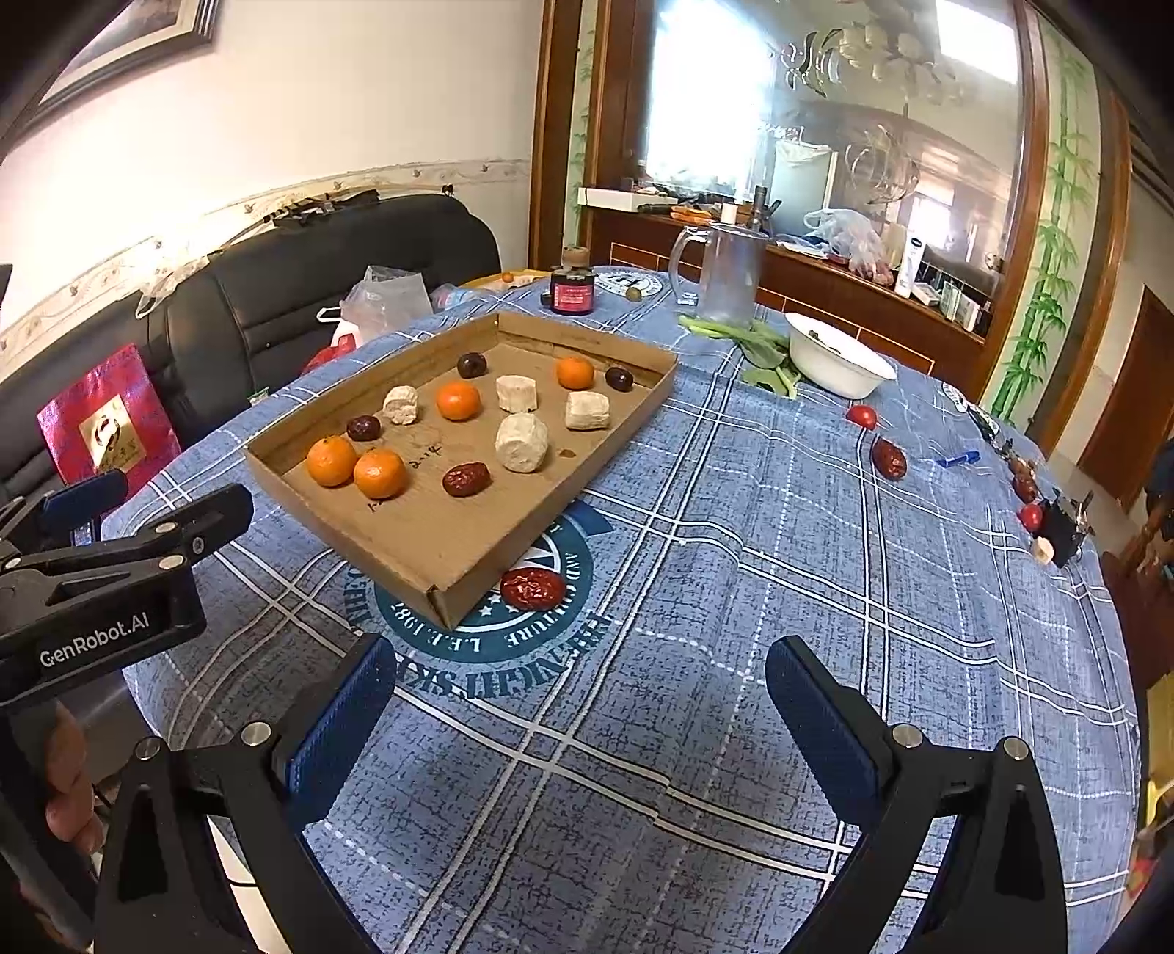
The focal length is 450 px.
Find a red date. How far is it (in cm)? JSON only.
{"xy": [532, 588], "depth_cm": 21.2}
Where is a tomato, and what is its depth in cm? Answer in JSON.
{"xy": [862, 415], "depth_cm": 38.5}
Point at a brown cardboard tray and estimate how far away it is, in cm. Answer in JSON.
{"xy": [438, 548], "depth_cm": 24.4}
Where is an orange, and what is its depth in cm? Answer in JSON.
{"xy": [332, 459], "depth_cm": 26.0}
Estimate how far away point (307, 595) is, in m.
0.21
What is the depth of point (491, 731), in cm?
17.1
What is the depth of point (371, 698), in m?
0.08
